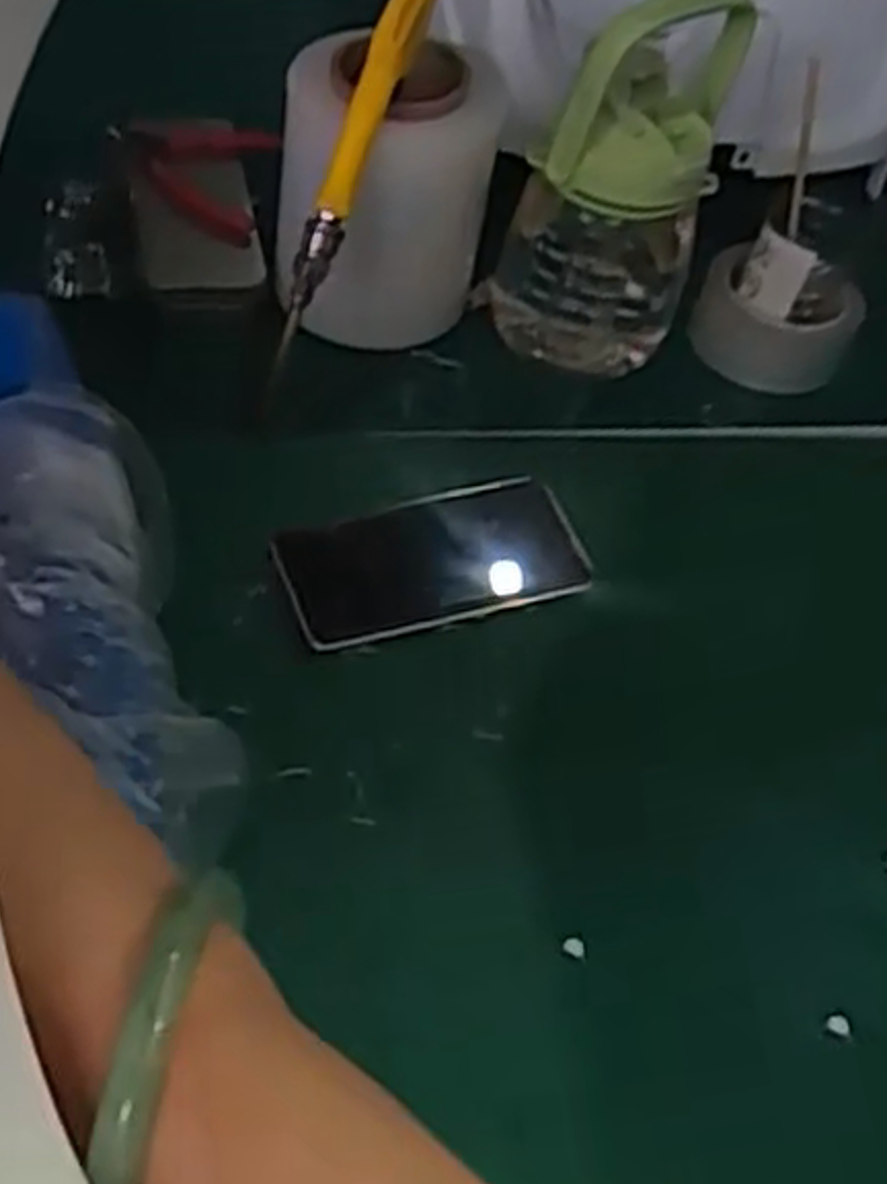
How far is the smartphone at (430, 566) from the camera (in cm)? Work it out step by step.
Opposite edges: (288, 598), (574, 529)
Real size across the line of sight ~ 16.0 cm
Apparent size = sqrt((574 - 288)**2 + (598 - 529)**2) = 294 px
Focal length ~ 1390 px
Distance = focal length * real size / apparent size = 1390 * 16.0 / 294 = 75.6 cm
